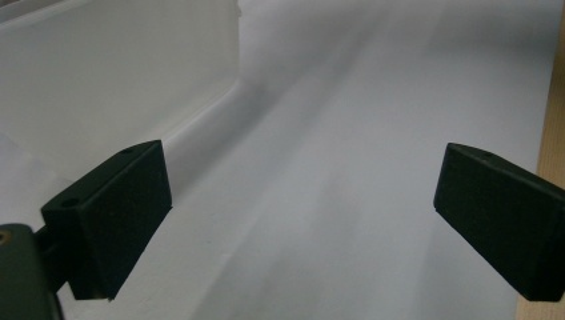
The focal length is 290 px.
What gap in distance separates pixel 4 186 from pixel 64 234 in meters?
0.150

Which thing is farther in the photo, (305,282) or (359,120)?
(359,120)

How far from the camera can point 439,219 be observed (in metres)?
0.151

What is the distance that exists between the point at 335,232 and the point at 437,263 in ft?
0.163

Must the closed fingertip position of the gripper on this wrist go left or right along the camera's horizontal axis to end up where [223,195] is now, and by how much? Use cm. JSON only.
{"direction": "left", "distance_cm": 4.2}

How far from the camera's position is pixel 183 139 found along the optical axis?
0.183 metres

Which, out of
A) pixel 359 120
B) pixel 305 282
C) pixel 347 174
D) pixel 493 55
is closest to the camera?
pixel 305 282

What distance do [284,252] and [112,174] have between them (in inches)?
3.57

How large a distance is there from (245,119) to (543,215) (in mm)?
160

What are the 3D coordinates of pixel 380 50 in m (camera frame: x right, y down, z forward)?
(0.082, -0.093, 0.243)

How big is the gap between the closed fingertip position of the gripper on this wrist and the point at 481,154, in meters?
0.056

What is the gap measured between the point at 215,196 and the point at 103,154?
6.2 cm

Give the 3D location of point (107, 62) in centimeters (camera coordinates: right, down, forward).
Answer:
(-7.5, -4.2, 12.3)

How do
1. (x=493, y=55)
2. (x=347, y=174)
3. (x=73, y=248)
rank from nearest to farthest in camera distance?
(x=73, y=248) < (x=347, y=174) < (x=493, y=55)

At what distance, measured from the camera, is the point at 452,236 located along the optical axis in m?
0.145

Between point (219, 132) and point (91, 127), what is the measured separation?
2.79 inches

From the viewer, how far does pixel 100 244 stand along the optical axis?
0.063m

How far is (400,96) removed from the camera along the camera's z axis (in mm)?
208

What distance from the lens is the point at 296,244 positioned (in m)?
0.142

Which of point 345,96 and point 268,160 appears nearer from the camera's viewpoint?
point 268,160

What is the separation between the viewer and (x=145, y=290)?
12.9 centimetres

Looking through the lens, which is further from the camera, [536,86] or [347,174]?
[536,86]

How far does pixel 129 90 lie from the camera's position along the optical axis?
141mm

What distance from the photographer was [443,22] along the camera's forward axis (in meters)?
0.271

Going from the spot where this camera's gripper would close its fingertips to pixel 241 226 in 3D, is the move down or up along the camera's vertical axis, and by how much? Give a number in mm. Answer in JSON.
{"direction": "down", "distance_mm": 32}

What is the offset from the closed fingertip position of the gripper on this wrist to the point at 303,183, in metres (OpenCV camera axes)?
(0.002, 0.011, 0.052)

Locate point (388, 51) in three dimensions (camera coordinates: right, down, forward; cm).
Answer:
(8.9, -9.1, 24.2)
